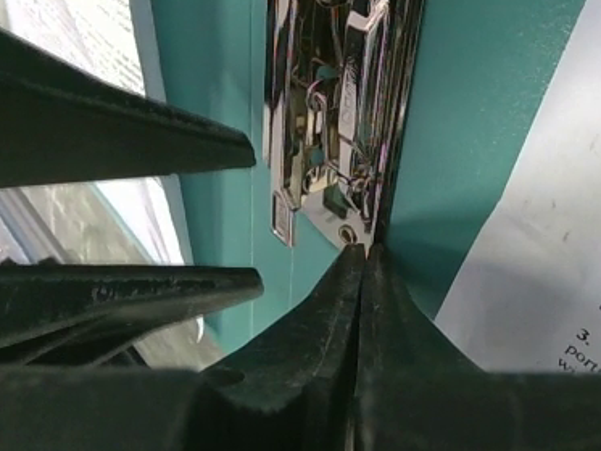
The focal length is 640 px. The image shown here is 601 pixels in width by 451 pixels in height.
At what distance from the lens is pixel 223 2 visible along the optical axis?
0.545 ft

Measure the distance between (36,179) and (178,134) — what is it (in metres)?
0.041

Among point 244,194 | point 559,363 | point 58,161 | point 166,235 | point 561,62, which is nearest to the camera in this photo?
point 561,62

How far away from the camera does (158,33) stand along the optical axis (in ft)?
0.680

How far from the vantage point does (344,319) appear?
98 millimetres

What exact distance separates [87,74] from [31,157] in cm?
2.7

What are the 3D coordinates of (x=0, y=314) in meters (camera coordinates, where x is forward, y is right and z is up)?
(0.116, -0.050, -0.015)

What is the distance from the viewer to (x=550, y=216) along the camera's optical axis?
10.3cm

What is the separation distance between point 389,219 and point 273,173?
0.108 feet

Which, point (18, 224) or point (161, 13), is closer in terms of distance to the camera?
point (161, 13)

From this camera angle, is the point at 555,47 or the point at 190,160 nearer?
the point at 555,47

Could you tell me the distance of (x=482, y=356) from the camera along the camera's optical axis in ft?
0.430

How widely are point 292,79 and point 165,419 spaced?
11.2cm

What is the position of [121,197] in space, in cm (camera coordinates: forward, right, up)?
(29.6, -7.9, 1.3)

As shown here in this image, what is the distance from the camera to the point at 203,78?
19.2cm

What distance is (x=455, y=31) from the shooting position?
4.11 inches

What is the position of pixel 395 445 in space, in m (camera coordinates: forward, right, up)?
(0.032, 0.005, -0.011)

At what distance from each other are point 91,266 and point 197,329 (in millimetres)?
157

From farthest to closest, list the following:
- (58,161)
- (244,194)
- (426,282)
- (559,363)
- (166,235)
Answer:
1. (166,235)
2. (244,194)
3. (58,161)
4. (426,282)
5. (559,363)

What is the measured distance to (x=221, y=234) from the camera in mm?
225

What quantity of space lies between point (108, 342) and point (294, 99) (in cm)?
7.1

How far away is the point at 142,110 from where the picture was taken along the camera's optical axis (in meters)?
0.144

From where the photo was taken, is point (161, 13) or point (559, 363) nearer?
point (559, 363)
